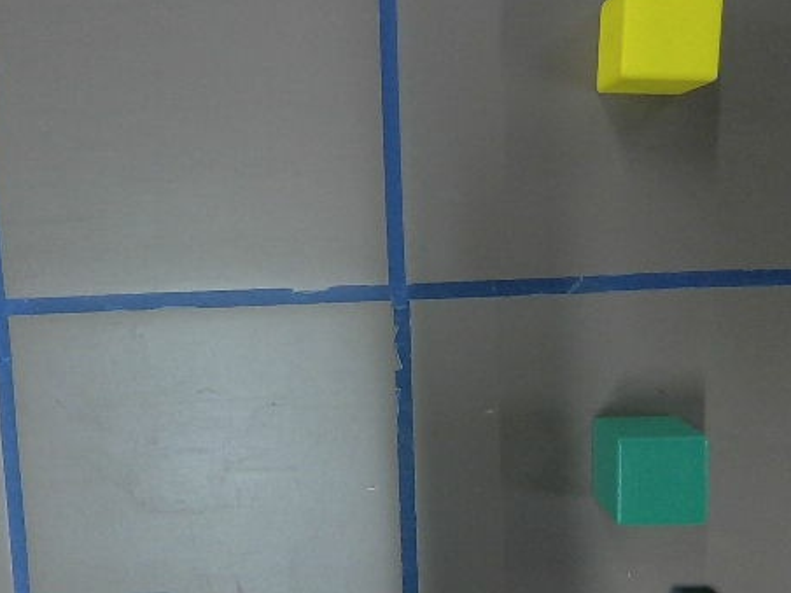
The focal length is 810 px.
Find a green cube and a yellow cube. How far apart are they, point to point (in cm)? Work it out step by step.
Green cube: pixel (648, 459), depth: about 44.3 cm
Yellow cube: pixel (658, 25), depth: about 41.4 cm
Offset in the image plane: about 22.7 cm
Depth offset = 44.3 - 41.4 = 2.9 cm
Distance = sqrt(offset in the image plane^2 + depth offset^2) = sqrt(22.7^2 + 2.9^2) = 22.9 cm
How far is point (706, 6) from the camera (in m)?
0.411
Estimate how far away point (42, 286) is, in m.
0.484
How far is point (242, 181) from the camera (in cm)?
47.4
